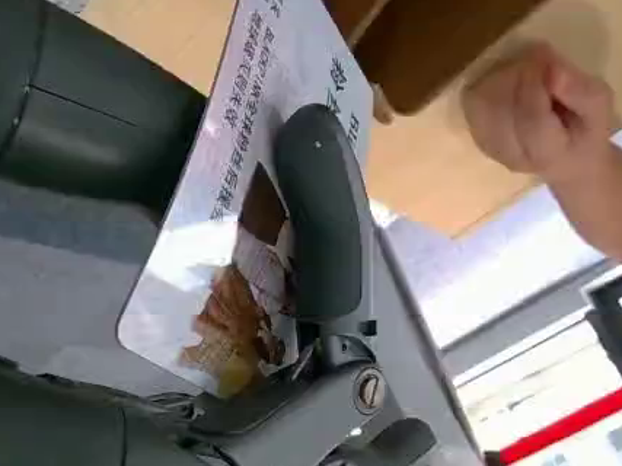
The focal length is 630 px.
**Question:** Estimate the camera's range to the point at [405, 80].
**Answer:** 0.232 metres

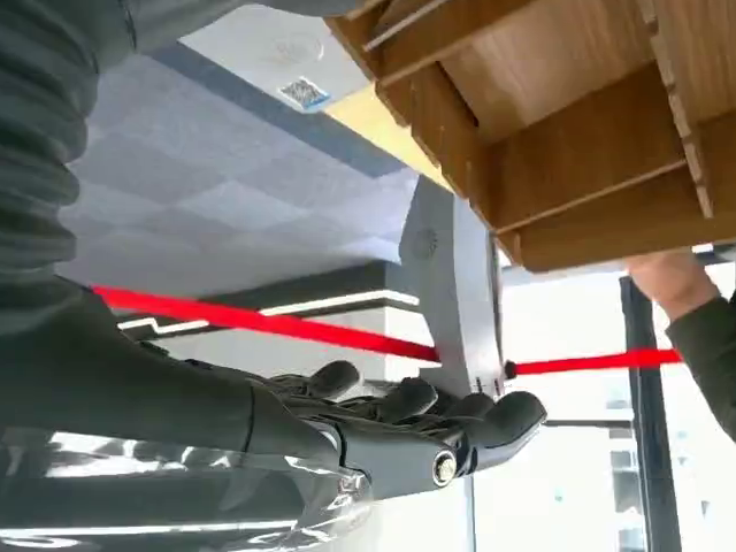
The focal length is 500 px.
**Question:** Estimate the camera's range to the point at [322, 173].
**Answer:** 2.030 metres

